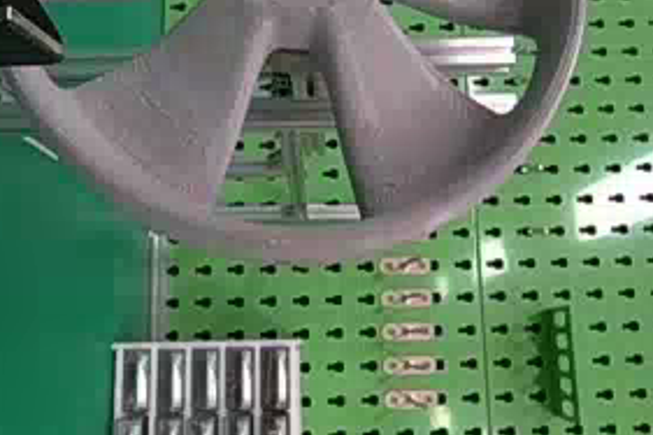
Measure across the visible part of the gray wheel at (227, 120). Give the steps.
True span ≈ 23.1 cm
Endpoints: (36, 120), (549, 120)
Span in the image = 549 − 36 = 513 px
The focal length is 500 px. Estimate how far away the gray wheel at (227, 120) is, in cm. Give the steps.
Depth = focal length × true span / span in the image = 500 × 23.1 / 513 = 22.5 cm
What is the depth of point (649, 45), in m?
0.818
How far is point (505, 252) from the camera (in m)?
0.772
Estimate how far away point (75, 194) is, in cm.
53.5
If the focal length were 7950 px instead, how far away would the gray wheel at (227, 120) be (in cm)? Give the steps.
Depth = focal length × true span / span in the image = 7950 × 23.1 / 513 = 358.0 cm
